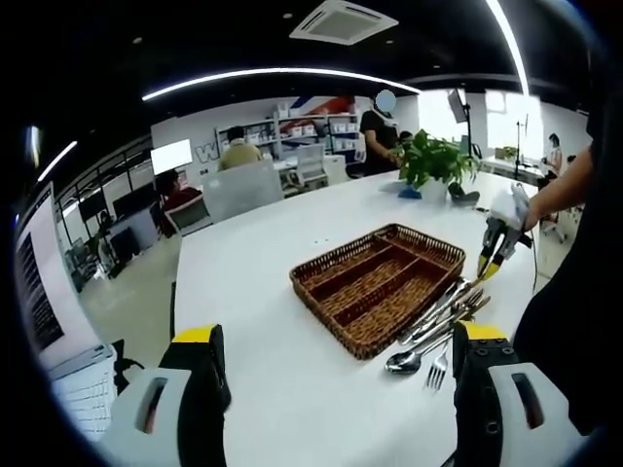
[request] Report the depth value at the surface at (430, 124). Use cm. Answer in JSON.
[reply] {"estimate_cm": 448.4}
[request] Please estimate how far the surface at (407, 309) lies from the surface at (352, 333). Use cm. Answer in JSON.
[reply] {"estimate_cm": 11.6}
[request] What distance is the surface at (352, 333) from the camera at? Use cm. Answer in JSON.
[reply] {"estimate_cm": 33.1}
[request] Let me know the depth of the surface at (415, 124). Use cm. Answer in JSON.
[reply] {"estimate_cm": 491.6}
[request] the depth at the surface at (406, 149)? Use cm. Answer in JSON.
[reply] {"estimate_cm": 80.2}
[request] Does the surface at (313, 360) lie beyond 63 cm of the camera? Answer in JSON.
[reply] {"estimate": false}
